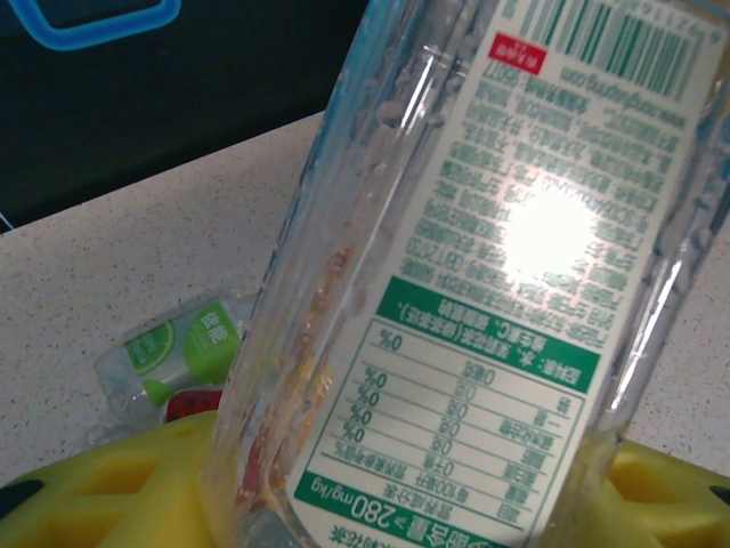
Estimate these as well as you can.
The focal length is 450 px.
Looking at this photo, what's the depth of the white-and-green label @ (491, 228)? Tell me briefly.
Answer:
About 5.3 centimeters.
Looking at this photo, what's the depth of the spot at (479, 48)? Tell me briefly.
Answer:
About 5.4 centimeters.
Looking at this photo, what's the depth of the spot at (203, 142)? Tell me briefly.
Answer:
About 52.4 centimeters.
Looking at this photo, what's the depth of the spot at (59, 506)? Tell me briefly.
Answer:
About 5.8 centimeters.
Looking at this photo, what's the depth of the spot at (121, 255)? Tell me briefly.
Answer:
About 43.2 centimeters.
